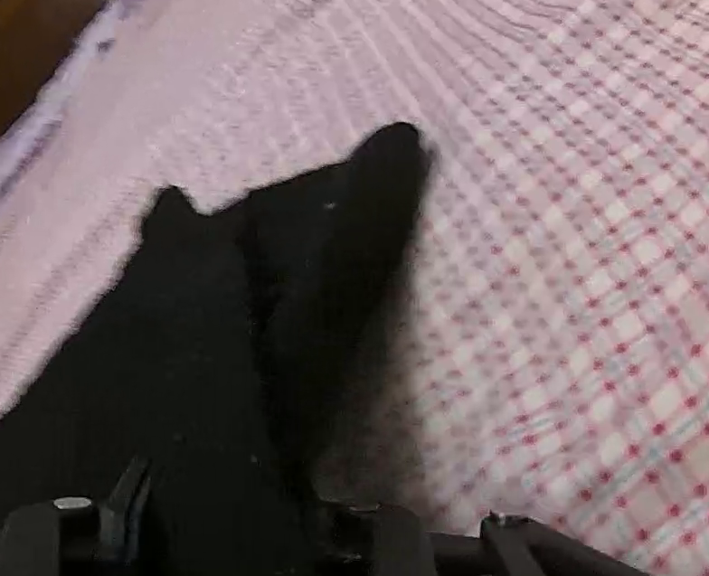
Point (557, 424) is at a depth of 11.6 centimeters.
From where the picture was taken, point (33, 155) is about 138.4 centimeters away.
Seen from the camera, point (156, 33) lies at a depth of 86.2 centimeters.
